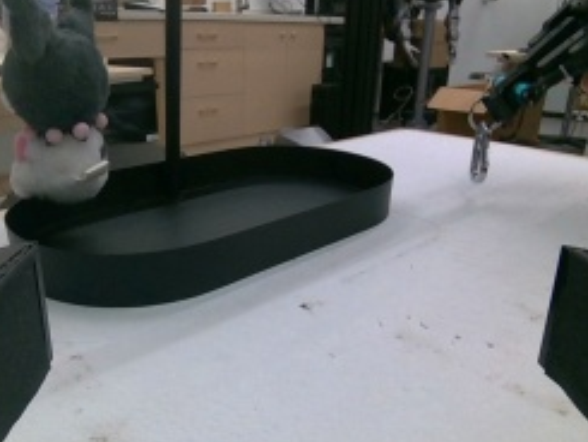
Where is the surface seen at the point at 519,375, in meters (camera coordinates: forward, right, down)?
(0.222, 0.092, 0.064)

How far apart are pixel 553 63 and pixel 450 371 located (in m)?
0.288

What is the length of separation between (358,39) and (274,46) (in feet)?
3.858

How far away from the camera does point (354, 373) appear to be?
0.216 meters

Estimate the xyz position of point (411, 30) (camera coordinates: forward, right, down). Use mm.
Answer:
(3674, 790, -1299)

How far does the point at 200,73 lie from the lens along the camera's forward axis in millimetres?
3060

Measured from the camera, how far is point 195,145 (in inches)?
124.90

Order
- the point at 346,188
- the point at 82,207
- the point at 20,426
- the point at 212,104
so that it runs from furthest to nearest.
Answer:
1. the point at 212,104
2. the point at 346,188
3. the point at 82,207
4. the point at 20,426

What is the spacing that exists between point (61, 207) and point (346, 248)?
19.5 centimetres

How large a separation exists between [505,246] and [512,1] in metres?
4.076

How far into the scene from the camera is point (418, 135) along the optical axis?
72.5cm

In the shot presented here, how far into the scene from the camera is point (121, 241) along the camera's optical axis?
1.092ft

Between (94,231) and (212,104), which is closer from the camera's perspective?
(94,231)

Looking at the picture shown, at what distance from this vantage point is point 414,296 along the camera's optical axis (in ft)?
0.925

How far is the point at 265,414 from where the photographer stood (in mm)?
188

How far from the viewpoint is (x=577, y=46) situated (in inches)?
15.56

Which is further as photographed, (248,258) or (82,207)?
(82,207)

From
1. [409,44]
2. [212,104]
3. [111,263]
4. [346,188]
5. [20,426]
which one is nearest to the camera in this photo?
[20,426]

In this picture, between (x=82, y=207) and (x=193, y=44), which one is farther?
(x=193, y=44)

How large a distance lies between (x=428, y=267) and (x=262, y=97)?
10.559 ft

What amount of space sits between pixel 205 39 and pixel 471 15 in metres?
2.090

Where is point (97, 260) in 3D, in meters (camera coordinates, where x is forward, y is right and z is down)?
(0.241, -0.095, 0.019)

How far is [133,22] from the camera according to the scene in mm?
2473
